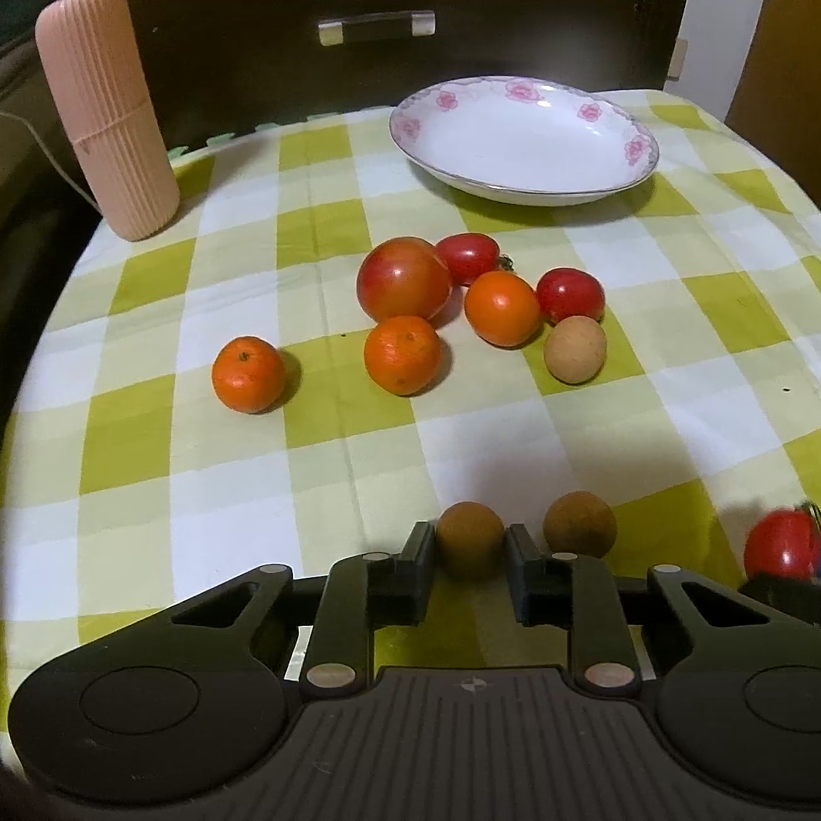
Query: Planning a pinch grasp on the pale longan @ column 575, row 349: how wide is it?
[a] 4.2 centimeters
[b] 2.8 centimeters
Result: b
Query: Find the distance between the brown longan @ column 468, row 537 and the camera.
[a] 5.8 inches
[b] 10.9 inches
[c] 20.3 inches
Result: a
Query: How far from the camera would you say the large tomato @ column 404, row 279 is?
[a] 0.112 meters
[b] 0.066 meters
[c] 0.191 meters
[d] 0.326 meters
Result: c
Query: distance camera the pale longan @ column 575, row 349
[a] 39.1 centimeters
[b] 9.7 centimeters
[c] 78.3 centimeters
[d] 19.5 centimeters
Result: d
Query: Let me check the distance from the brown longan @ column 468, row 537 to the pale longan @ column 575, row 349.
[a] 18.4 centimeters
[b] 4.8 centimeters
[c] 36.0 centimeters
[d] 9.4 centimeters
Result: d
